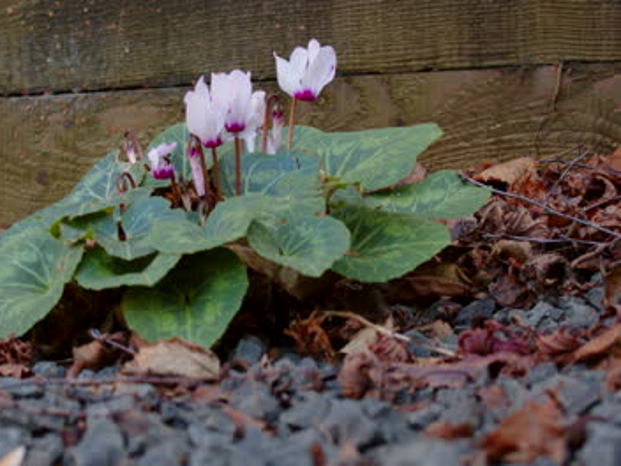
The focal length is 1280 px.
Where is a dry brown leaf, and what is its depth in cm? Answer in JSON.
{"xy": [175, 360], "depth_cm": 42.3}
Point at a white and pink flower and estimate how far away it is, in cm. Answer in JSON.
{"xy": [205, 115], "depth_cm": 46.3}
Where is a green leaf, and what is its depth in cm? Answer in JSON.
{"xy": [4, 288], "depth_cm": 47.8}
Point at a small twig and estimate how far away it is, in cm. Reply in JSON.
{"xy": [25, 383], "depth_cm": 41.7}
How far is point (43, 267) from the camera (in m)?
0.49
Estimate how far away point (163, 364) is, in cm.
42.4
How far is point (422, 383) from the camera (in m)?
0.40
